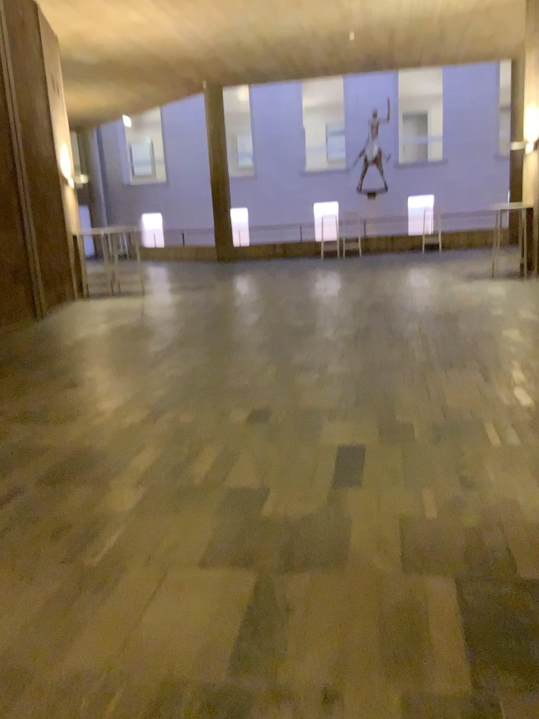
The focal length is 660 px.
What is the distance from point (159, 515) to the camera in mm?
2988

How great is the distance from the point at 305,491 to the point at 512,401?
1.84 meters

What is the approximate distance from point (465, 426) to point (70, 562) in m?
2.36

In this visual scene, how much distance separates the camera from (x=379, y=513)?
2875mm

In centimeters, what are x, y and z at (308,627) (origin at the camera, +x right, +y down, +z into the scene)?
(12, 86, 211)

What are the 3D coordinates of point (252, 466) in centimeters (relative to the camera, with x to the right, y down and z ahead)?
(-9, 57, 349)

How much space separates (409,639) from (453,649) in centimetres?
13

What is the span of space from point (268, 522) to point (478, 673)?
1.18 metres

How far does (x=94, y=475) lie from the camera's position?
3.51m

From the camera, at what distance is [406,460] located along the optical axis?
3.44 meters

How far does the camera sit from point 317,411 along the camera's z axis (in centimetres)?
436

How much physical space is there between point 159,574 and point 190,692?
2.24 feet

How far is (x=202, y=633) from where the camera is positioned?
2.12 metres

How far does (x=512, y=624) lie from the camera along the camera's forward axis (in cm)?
205

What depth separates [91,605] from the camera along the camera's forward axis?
7.61 feet

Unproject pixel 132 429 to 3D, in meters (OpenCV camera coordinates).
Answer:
(-0.88, 0.45, 4.21)

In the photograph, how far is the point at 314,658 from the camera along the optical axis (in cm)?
196
